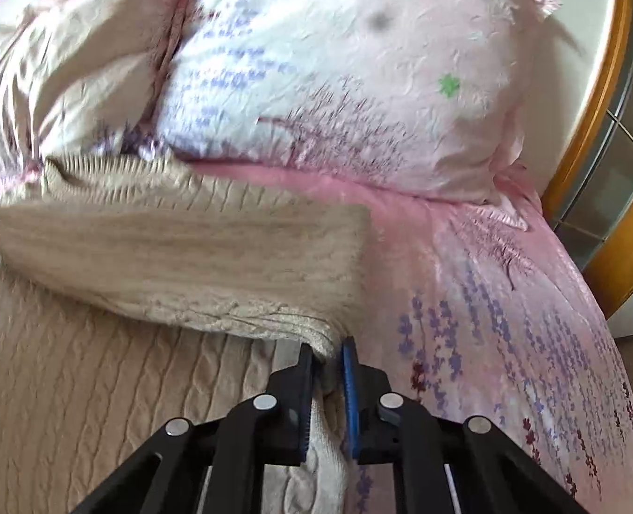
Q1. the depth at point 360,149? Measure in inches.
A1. 9.7 in

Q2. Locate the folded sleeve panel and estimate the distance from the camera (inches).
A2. 181,257, 6.7 in

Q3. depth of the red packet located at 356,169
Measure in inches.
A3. This image doesn't seem to have a red packet in it.

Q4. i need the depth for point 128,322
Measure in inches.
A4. 5.3 in

